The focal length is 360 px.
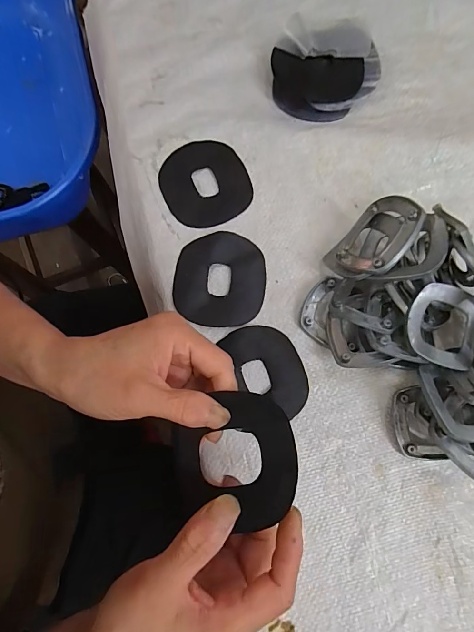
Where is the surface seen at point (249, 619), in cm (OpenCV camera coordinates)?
(0.6, 14.9, 16.4)

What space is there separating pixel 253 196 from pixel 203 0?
8.83 inches

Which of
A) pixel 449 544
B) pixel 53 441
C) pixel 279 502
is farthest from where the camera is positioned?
pixel 53 441

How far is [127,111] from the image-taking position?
36.3 cm

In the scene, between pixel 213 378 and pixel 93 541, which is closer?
pixel 213 378

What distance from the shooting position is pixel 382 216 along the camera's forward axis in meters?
0.292

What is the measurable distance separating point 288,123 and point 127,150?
0.152 metres

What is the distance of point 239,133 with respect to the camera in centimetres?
35.6

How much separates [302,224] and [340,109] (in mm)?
120

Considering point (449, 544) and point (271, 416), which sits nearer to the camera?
point (271, 416)

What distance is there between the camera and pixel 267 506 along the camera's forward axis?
192 millimetres

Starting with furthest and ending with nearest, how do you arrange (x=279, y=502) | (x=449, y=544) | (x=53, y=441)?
(x=53, y=441) > (x=449, y=544) > (x=279, y=502)

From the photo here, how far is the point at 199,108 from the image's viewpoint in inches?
14.31

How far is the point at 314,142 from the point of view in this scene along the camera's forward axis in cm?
35.4

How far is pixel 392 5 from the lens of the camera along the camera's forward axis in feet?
1.310

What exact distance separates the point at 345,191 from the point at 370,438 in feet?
0.711

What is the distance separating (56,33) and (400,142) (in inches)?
27.27

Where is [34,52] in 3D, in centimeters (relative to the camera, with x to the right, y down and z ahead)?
(-36.5, -46.8, 71.0)

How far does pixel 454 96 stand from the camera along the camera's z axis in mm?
368

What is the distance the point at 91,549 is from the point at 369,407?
296mm

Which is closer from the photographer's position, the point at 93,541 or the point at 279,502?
the point at 279,502

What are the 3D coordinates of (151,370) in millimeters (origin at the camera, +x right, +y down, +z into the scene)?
(-48, 32, 202)

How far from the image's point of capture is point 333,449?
27.5 cm
